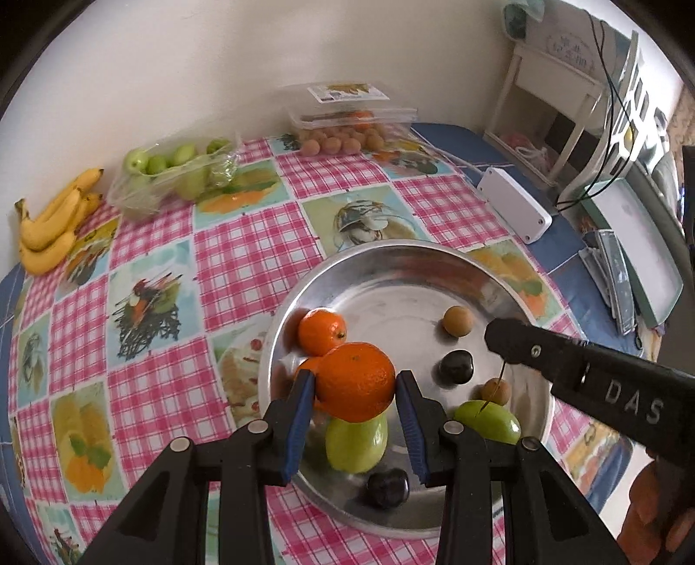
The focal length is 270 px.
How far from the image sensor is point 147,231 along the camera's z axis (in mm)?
249

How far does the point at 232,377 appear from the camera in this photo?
0.19 metres

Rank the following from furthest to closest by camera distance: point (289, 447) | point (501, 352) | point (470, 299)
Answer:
1. point (470, 299)
2. point (501, 352)
3. point (289, 447)

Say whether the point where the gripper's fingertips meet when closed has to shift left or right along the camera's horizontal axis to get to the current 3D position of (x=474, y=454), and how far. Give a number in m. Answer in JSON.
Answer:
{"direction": "right", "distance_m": 0.035}

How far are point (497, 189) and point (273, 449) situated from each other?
393mm

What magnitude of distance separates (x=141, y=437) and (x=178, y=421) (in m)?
0.04

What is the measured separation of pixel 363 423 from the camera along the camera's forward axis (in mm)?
155

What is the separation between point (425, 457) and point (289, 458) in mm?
40

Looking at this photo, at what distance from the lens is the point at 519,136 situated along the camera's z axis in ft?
1.46

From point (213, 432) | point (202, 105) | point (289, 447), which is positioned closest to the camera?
point (289, 447)

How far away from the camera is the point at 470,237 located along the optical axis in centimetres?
29.0

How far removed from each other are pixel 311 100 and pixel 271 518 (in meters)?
0.45

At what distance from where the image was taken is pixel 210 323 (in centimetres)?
20.9

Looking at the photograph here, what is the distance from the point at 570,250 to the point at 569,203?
0.283 ft

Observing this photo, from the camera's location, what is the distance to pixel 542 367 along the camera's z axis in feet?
0.29

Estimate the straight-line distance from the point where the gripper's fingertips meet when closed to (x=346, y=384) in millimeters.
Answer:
18

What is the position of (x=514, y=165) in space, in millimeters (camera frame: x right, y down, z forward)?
(341, -295, 426)

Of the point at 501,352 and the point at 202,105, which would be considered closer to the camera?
the point at 501,352

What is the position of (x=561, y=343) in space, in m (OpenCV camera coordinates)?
(0.077, 0.014, 0.076)

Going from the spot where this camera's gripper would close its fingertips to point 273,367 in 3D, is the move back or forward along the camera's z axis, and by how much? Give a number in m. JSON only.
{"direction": "forward", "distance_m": 0.039}

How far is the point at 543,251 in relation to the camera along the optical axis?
0.989 ft

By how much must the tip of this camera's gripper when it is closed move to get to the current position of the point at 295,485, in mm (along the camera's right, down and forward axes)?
(-34, 74, 2)

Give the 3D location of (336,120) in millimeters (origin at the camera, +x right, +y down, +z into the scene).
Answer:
(-19, -232, 274)

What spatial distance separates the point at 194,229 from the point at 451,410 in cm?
31.7

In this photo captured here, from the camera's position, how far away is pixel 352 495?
14.7cm

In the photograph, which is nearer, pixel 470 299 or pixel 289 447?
pixel 289 447

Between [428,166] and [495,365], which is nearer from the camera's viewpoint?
[495,365]
